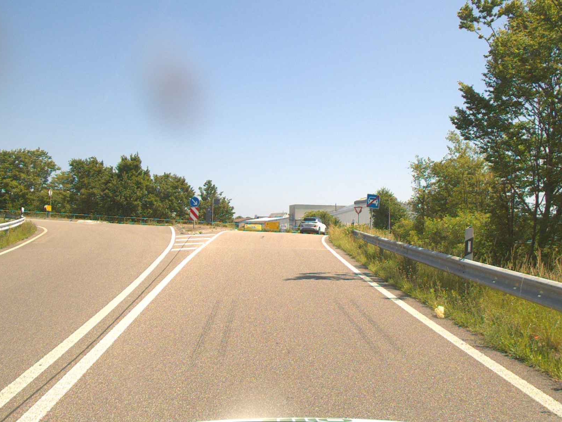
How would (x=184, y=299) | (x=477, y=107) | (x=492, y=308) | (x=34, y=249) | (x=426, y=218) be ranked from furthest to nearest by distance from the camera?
1. (x=426, y=218)
2. (x=34, y=249)
3. (x=477, y=107)
4. (x=184, y=299)
5. (x=492, y=308)

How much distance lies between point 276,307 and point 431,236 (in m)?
19.8

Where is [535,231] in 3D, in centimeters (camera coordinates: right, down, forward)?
(762, 59, 1701)

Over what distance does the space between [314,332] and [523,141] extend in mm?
14566

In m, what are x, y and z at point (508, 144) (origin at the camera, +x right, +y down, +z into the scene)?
(7.99, -2.21, 19.94)

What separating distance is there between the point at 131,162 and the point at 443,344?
2801 inches

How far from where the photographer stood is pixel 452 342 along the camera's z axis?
6648 mm

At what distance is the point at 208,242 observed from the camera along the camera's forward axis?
24801 mm

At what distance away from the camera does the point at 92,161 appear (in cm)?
7570

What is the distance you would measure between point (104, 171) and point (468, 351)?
7249cm

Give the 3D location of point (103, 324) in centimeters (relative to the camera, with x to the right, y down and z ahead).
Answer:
(-234, 142, 744)

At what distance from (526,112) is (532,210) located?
10.6 feet

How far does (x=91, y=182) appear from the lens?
72.9 m

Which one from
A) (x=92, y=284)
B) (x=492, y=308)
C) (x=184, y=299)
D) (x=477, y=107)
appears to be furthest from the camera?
(x=477, y=107)

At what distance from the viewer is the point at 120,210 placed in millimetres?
71851

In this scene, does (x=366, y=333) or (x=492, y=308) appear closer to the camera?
(x=366, y=333)

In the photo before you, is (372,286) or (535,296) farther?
(372,286)

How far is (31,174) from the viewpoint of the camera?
7279 centimetres

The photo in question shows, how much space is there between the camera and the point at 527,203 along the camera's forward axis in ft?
71.6

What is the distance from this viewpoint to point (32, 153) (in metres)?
72.9

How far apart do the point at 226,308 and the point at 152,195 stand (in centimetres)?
6699

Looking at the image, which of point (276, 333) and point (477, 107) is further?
point (477, 107)

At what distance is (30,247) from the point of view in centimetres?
2137
